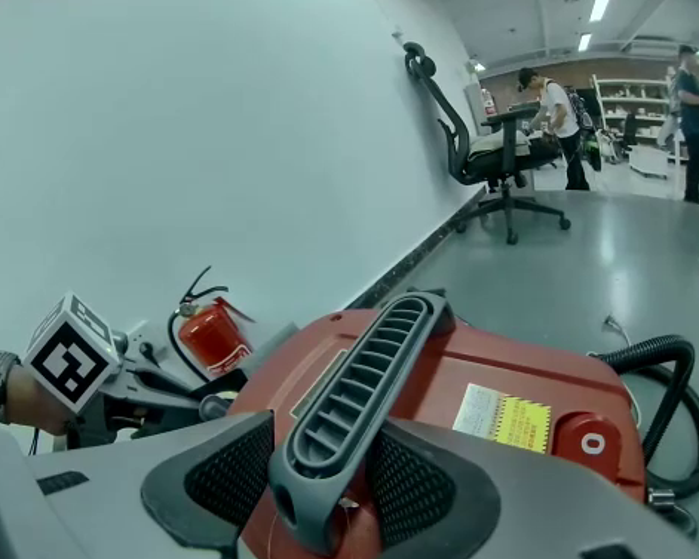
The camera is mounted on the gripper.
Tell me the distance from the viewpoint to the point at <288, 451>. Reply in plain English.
From the viewpoint of this photo, the point at <288, 451> is 69 mm away.
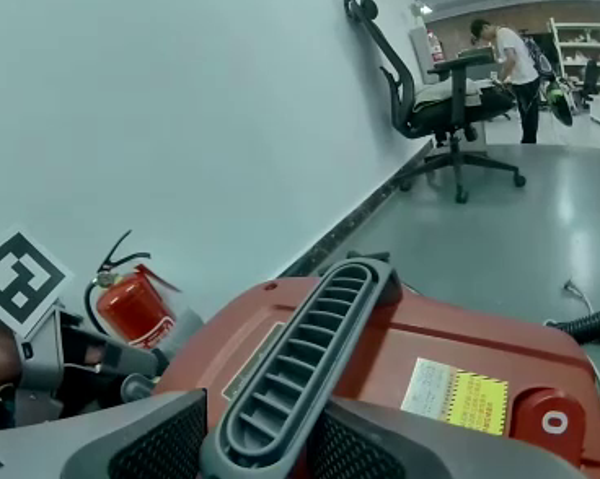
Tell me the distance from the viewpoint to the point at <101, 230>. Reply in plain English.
From the viewpoint of this photo, the point at <101, 230> is 445 mm away.
